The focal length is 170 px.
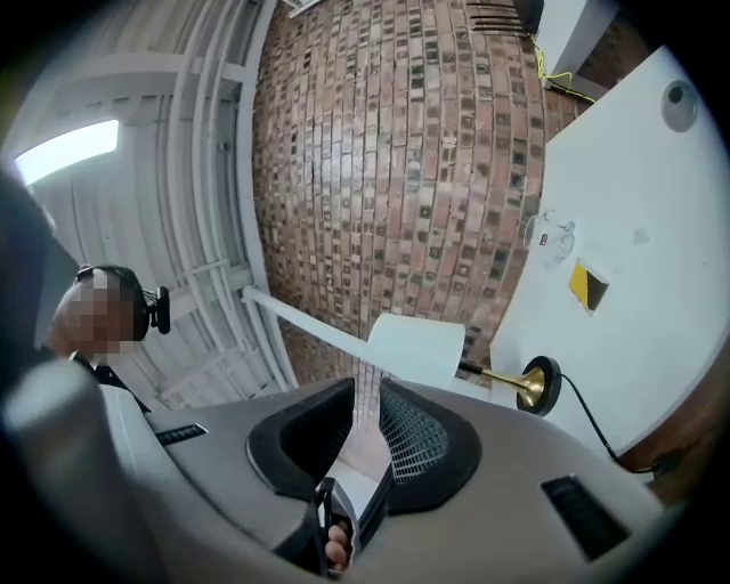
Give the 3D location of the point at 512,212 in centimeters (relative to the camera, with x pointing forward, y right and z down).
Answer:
(52.1, 58.5, -32.0)

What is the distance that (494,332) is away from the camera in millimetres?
742

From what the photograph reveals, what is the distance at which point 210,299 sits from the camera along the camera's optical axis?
4.699 feet

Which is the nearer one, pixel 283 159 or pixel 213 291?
pixel 283 159

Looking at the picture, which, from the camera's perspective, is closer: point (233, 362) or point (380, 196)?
point (380, 196)

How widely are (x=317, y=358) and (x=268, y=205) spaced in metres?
1.54

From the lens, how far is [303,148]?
2.786ft

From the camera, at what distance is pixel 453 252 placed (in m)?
0.71

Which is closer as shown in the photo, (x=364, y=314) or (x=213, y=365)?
(x=364, y=314)

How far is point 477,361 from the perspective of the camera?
2.778 feet

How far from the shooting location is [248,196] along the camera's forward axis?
1.29 metres

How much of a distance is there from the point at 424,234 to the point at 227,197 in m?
2.27

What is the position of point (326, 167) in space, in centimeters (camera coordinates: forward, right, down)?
(83.6, -21.3, -71.5)

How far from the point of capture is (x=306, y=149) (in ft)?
2.77

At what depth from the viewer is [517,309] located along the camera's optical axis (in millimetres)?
568

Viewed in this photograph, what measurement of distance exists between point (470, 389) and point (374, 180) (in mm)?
1157

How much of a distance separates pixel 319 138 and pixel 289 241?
74.3 cm
